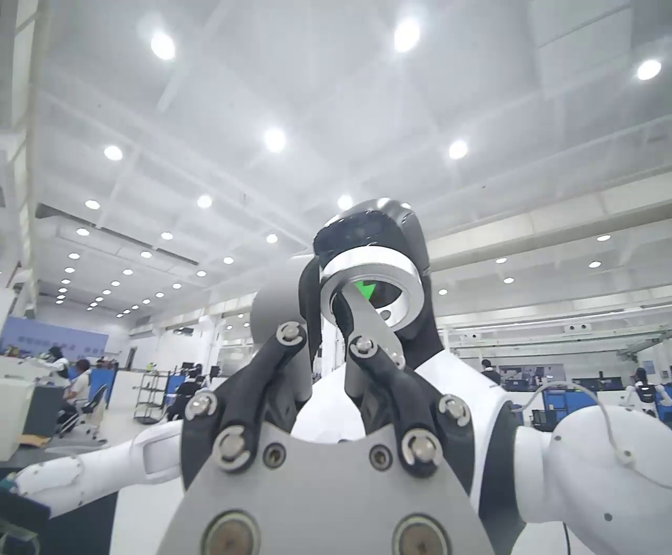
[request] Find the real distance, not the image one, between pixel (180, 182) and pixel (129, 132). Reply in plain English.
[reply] Pixel (180, 182) and pixel (129, 132) sit about 4.1 ft from each other.
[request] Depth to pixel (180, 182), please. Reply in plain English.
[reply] In this image, the depth of pixel (180, 182) is roughly 18.3 ft.
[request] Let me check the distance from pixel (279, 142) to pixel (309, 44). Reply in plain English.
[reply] The direct distance between pixel (279, 142) and pixel (309, 44) works out to 5.6 ft.
